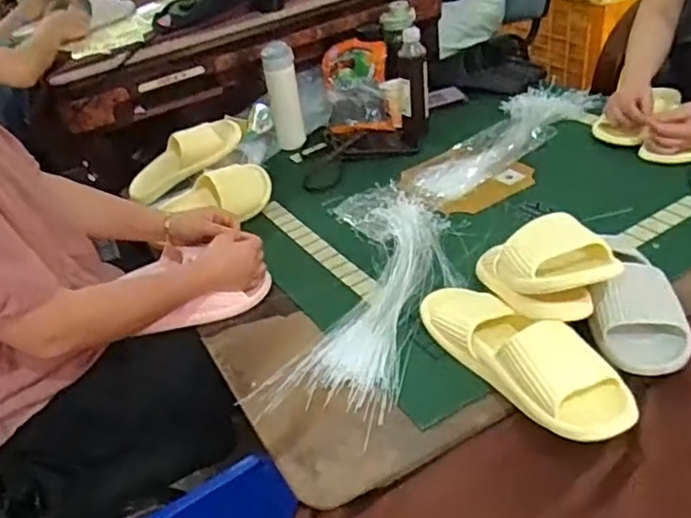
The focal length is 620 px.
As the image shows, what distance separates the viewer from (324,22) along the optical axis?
1524 millimetres

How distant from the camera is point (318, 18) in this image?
1.527m

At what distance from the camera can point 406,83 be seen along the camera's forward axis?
1.396 m

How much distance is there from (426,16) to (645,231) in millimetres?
927

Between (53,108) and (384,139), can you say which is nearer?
(53,108)

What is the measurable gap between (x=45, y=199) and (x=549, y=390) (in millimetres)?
792

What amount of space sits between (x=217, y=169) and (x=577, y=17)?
1.973 meters

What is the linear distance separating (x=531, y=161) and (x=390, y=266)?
0.423 meters

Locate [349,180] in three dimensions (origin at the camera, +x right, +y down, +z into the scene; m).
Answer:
(0.007, -0.163, 1.296)

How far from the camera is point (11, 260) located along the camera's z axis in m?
0.672

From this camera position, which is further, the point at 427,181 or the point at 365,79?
the point at 365,79

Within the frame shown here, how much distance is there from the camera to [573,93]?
1416 mm

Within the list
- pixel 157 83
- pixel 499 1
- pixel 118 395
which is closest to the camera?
pixel 118 395

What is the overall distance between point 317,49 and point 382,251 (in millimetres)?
710

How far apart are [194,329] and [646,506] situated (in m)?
0.627

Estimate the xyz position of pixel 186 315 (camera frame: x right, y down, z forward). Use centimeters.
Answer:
(-23.9, 8.4, 92.1)

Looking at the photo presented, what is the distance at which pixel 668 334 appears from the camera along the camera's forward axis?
74.3cm

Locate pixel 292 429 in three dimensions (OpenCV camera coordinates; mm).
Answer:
(-65, 206, 751)

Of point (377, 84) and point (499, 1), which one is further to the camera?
point (499, 1)

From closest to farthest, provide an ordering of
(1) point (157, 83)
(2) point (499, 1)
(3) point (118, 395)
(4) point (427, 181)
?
(3) point (118, 395), (4) point (427, 181), (1) point (157, 83), (2) point (499, 1)

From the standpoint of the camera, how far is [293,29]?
150.1 cm

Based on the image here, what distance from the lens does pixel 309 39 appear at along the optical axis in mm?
1515

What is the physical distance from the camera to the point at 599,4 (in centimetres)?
243.8
